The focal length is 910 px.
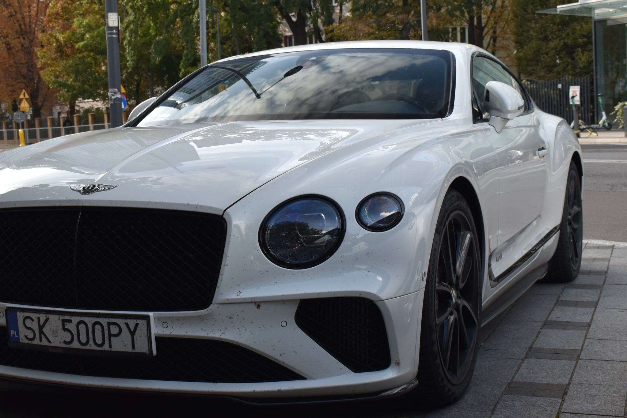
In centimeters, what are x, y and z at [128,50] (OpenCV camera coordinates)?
(-765, -655, 3728)

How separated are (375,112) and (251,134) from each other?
689 mm

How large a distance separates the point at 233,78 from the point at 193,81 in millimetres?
358

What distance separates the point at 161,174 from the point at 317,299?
0.71 metres

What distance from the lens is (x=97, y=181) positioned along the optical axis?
10.2 feet

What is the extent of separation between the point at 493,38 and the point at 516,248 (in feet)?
161

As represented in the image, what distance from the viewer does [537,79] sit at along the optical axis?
1631 inches

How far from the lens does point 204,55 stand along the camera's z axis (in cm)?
1631

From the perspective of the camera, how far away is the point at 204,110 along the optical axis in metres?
4.49

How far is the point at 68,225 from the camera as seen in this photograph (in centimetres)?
304

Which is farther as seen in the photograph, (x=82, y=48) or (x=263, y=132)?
(x=82, y=48)

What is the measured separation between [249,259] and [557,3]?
3997 cm

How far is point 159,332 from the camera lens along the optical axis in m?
2.90

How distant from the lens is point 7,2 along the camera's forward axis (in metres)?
49.3

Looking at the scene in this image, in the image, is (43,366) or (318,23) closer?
(43,366)

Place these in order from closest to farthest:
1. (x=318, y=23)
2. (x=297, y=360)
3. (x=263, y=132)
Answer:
(x=297, y=360)
(x=263, y=132)
(x=318, y=23)

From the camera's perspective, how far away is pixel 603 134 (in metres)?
28.2

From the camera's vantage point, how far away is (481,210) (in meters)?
3.80

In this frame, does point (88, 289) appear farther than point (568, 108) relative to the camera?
No

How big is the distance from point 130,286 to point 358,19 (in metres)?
32.6

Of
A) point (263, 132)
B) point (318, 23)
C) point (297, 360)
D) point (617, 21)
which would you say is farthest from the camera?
point (318, 23)

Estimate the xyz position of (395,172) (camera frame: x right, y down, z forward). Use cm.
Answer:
(28, -12, 313)

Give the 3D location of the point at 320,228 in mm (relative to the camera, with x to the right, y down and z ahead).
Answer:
(21, 60, 2891)
